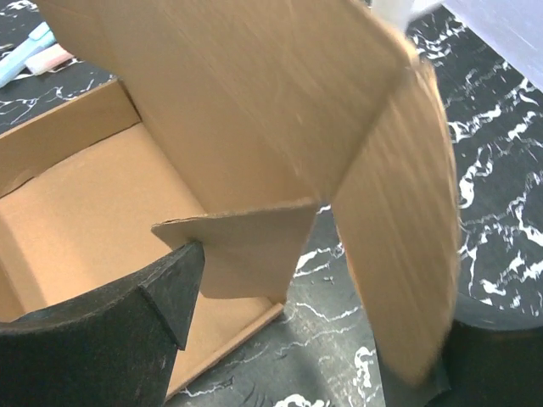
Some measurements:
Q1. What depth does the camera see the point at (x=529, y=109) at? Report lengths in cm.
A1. 41.3 centimetres

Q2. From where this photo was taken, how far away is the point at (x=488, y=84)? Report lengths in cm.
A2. 43.2 centimetres

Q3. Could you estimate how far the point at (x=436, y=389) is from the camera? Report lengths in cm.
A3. 7.2 centimetres

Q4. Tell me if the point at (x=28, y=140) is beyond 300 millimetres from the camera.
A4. yep

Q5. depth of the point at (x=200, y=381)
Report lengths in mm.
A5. 312 millimetres

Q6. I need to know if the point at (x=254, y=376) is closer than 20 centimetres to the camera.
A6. nope

